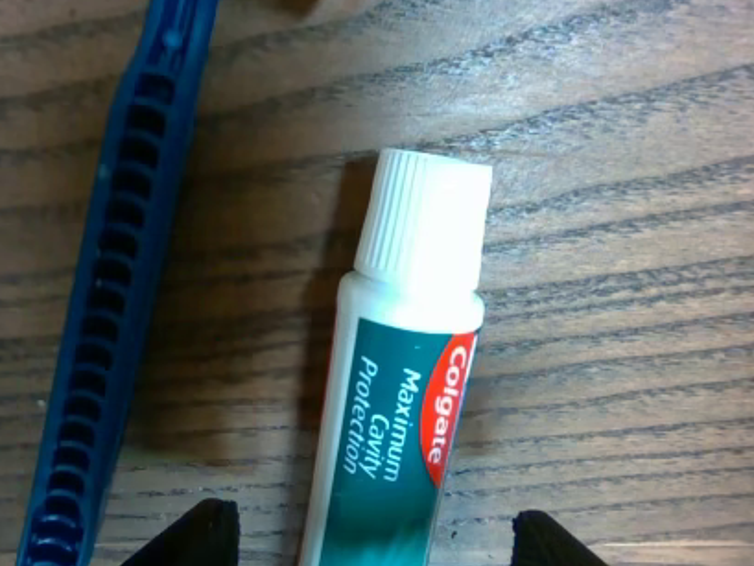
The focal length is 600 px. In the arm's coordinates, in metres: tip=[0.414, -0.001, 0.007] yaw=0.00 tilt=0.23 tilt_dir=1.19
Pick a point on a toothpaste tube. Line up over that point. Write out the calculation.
Toothpaste tube: at (399, 393)
Going straight down, the gripper lands at: (367, 532)
Offset right in the picture ~ 0.004 m
Offset up in the picture ~ 0.026 m
Picture right, in the arm's axes = (cos(yaw), sin(yaw)) = (cos(0.00), sin(0.00)) = (1.000, 0.000)
Picture up, in the arm's axes = (-sin(yaw), cos(yaw)) = (0.000, 1.000)
Move = offset right * picture right + offset up * picture up = 0.004 * (1.000, 0.000) + 0.026 * (0.000, 1.000) = (0.004, 0.026) m
Goal = tip + move = (0.414, -0.001) + (0.004, 0.026) = (0.418, 0.025) m
Distance to move = sqrt(0.004**2 + 0.026**2) = 0.026 m
Already lined up (within 0.02 m)? 0.026 >= 0.02, so no
